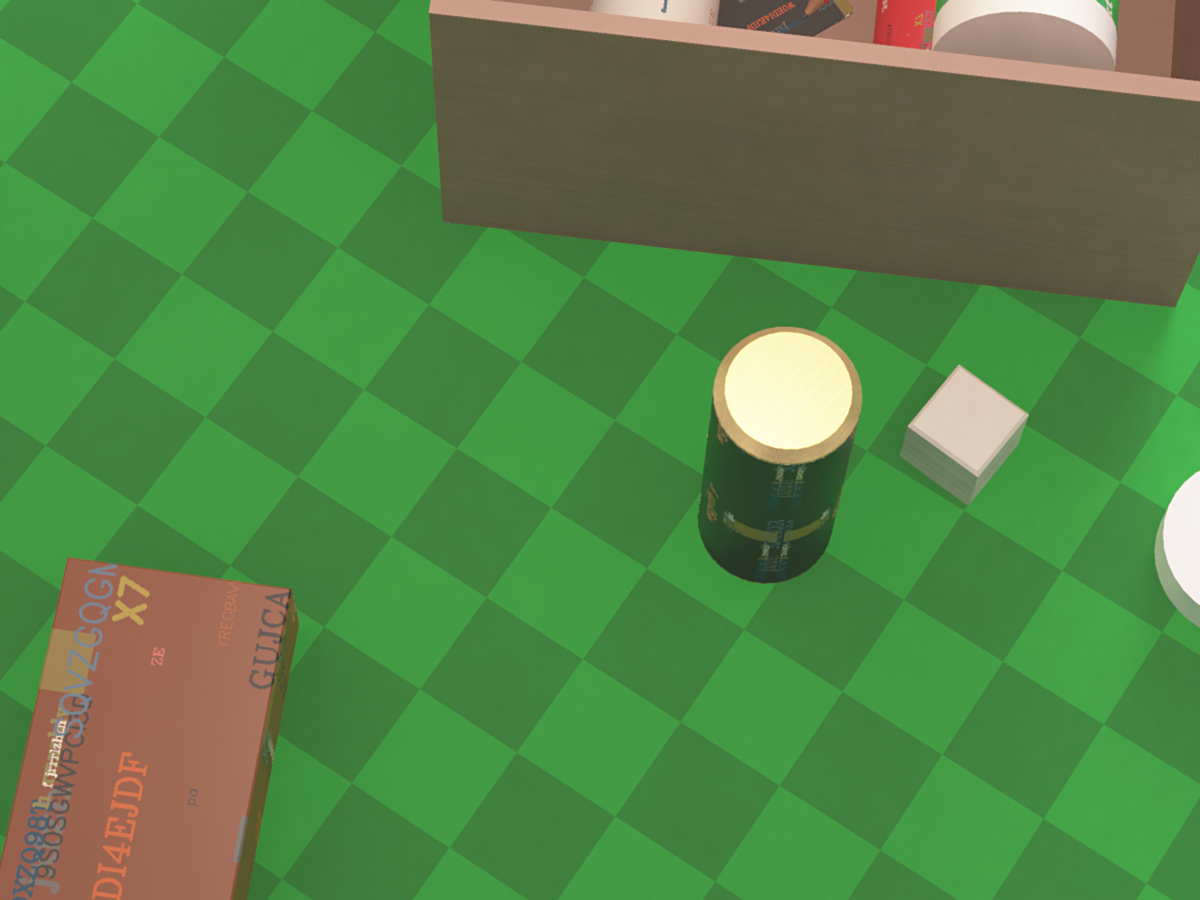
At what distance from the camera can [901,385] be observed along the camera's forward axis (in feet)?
4.195

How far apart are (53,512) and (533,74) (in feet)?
0.858

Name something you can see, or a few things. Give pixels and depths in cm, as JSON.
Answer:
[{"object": "block", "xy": [963, 435], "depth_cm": 123.4}]

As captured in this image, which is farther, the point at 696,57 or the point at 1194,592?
the point at 1194,592

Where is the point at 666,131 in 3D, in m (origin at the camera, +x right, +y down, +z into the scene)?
(0.025, -0.121, 1.207)

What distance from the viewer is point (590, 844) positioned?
3.955 feet

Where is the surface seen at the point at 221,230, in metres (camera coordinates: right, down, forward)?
(-0.154, -0.090, 1.300)

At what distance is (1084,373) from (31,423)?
1.383 ft

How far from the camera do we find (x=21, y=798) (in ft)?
3.826

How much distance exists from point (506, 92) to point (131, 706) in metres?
0.268

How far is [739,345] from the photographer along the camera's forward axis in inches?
44.90

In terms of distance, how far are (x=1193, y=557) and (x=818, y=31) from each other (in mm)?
277

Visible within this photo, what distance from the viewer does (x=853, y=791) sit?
1.215m

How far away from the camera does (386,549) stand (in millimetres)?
1249

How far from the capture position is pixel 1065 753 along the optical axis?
4.009 feet

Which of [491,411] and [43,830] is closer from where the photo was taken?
[43,830]

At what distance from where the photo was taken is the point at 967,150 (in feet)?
3.910
